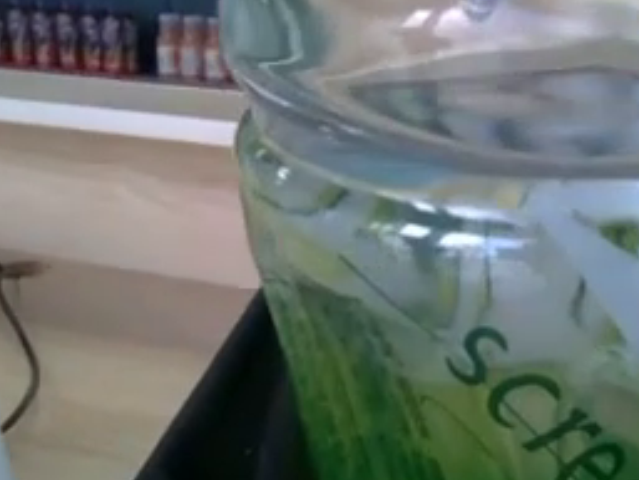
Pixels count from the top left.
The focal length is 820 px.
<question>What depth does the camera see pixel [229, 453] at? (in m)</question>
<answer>0.091 m</answer>
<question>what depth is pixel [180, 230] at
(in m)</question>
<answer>0.769 m</answer>
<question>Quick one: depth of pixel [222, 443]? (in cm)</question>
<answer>9.1 cm</answer>
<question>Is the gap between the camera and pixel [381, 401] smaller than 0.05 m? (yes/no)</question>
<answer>no</answer>
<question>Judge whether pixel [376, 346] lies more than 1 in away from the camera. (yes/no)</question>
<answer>yes</answer>
